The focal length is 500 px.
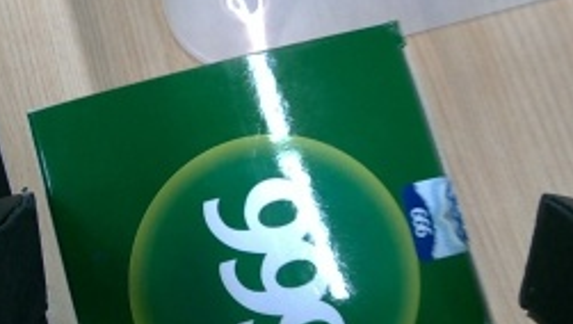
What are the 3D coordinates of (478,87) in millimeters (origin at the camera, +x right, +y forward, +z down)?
(71, 194, -28)

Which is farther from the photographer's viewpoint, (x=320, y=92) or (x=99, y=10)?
(x=99, y=10)

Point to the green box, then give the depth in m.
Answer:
(272, 281), 0.093 m

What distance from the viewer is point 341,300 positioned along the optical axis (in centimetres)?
9.4

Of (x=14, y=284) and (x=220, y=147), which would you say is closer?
(x=14, y=284)

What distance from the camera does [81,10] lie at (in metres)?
0.172

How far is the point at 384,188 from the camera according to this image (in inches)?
3.89

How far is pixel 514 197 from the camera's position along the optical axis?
19.0cm

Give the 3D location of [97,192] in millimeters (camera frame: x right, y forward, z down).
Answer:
(-36, 91, 6)

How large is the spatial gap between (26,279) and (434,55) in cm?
16.3

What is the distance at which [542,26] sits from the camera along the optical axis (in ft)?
0.661

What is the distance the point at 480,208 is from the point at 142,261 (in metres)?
0.137

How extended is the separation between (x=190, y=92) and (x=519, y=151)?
14.3cm

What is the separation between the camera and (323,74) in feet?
0.330

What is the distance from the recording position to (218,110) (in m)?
0.096

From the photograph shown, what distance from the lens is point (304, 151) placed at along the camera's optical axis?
9.7 cm

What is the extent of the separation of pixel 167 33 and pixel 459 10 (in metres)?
0.110
